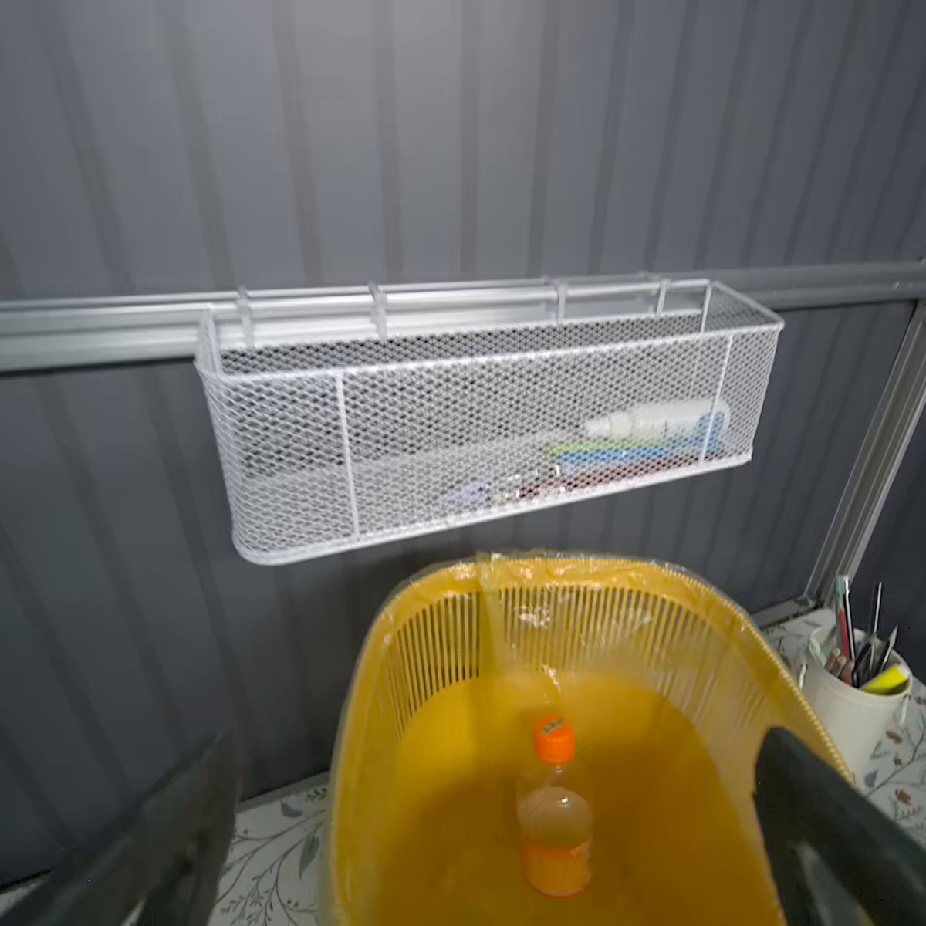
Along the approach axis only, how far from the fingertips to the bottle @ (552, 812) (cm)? Approx. 18.8 cm
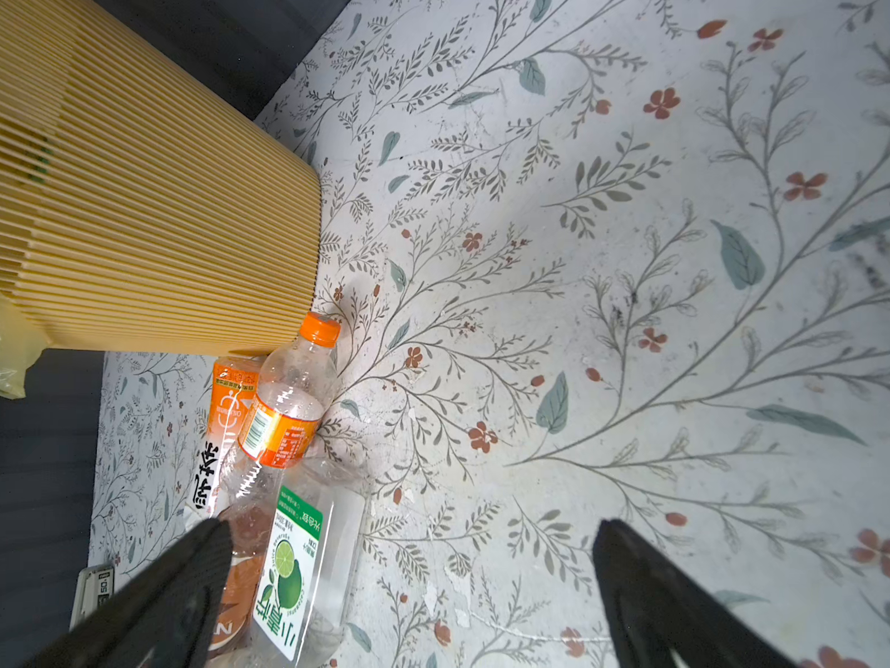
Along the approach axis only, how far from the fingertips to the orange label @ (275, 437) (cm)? Approx. 16.0 cm
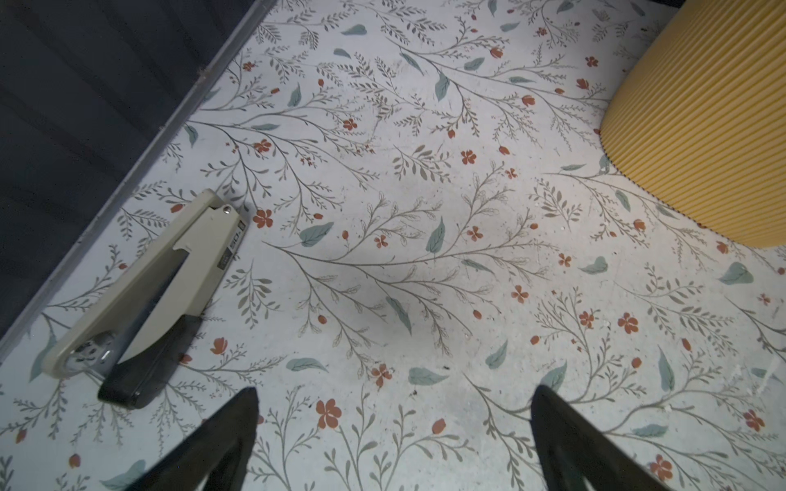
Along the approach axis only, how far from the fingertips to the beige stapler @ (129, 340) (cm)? Approx. 8.8 cm
